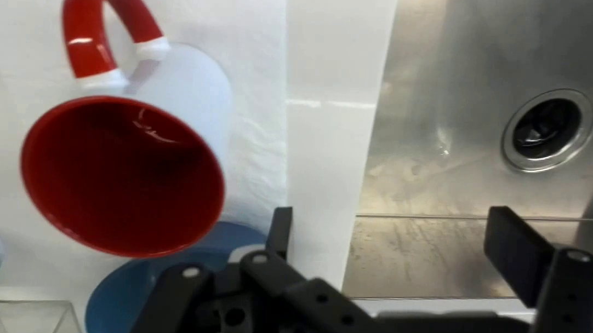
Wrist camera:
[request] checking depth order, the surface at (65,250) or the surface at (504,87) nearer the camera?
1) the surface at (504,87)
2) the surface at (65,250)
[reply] 2
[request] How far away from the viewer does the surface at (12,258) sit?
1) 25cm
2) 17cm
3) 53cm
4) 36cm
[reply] 4
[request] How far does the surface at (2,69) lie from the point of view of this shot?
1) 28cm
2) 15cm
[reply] 1
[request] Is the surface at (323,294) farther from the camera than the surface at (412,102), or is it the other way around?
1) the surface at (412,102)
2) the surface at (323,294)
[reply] 1
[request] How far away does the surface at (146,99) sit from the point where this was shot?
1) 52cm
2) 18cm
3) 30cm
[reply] 2
